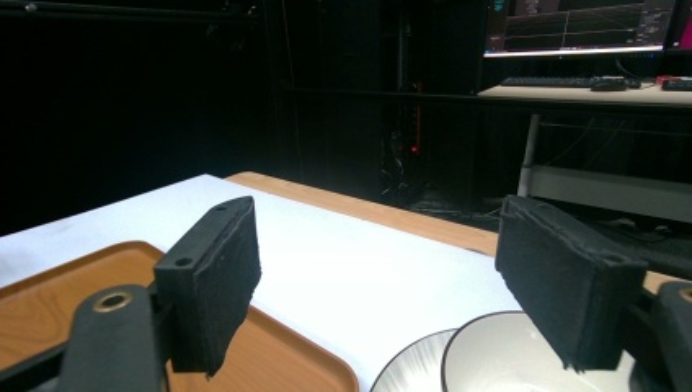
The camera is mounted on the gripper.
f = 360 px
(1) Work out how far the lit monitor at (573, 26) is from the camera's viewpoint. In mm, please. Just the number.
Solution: 1338
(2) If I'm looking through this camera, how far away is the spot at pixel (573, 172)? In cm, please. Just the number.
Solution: 150.5
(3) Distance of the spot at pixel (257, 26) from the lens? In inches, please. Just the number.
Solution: 57.1
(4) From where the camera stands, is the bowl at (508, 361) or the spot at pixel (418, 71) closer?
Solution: bowl at (508, 361)
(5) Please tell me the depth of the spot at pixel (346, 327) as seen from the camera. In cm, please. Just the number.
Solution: 31.7
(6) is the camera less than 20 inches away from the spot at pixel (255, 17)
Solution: nope
